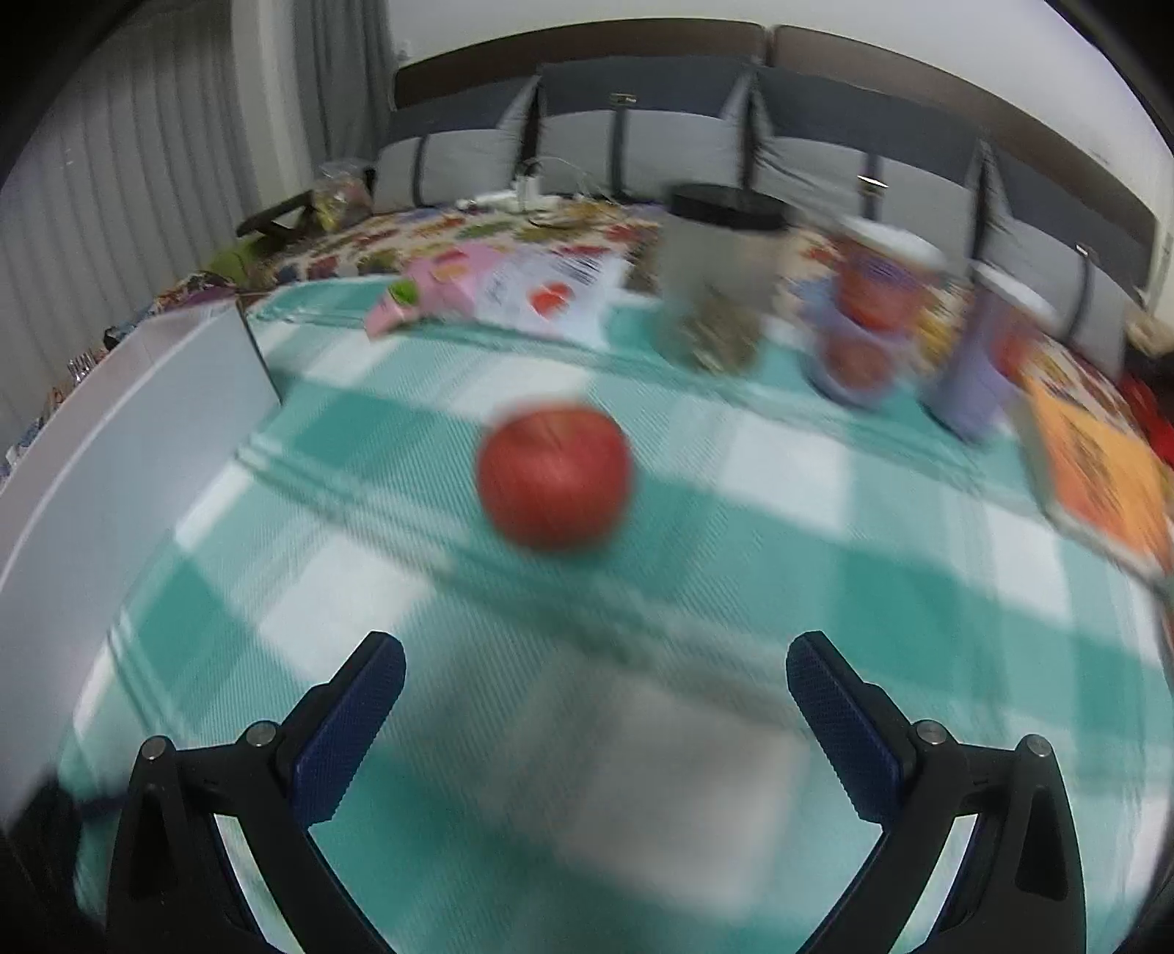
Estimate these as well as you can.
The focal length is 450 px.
What would you say the width of the apple is?
=> 6.2cm.
Camera distance of the black lid?
=> 21.0cm.
Kindly provide the distance between the apple @ [555, 478] and the black lid @ [728, 208].
=> 18.8cm.
